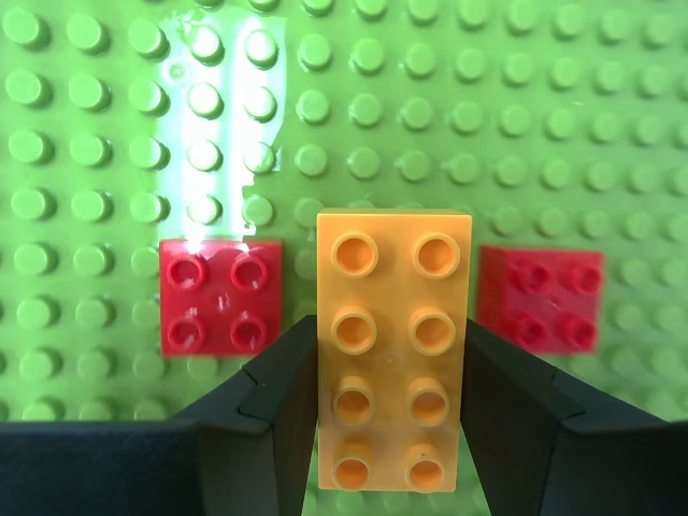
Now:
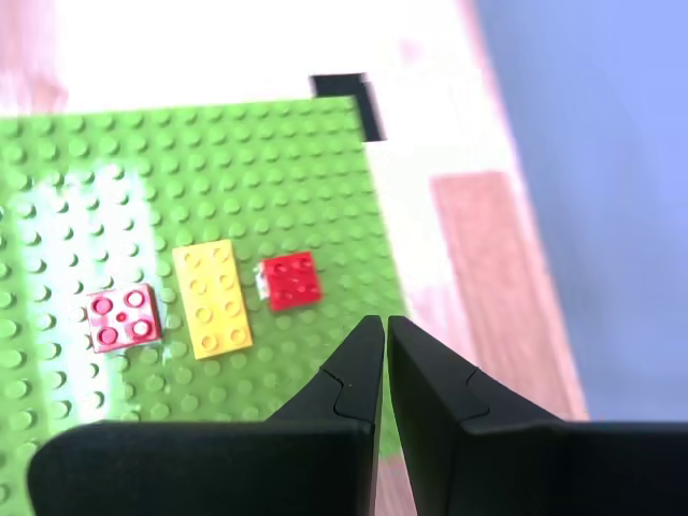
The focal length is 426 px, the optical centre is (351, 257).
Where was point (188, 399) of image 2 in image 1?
hidden
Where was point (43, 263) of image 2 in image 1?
[108, 151]
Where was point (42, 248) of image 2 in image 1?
[110, 122]
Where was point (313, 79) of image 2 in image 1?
out of view
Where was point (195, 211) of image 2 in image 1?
[394, 110]
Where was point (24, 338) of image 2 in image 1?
[61, 278]
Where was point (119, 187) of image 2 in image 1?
[264, 30]
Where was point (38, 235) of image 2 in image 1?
[105, 95]
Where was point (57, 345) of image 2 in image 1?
[110, 306]
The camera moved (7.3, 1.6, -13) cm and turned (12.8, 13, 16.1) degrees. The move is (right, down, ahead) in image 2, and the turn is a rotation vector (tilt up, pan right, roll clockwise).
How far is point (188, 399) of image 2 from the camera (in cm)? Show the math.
Same point in image 1: hidden, so can't triangulate
Depth ≈ 24.8 cm
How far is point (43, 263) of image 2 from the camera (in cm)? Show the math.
Same point in image 1: (108, 151)
Lens distortion: small
Without the rotation = (108, 151) rotated by (-12.8, -13, -16.1) degrees = (-47, 335)
Parallax in x = -47 - 43 = -90 px
Pixels from centre = -47 - 351 = -398 px
Depth = (focal length * move right - pixels from centre * move ahead) / parallax = (426 * 7.3 - (-398) * (-13)) / (-90) = (3109.8 - 5174) / (-90) = -2064.2 / (-90) = 22.9 cm
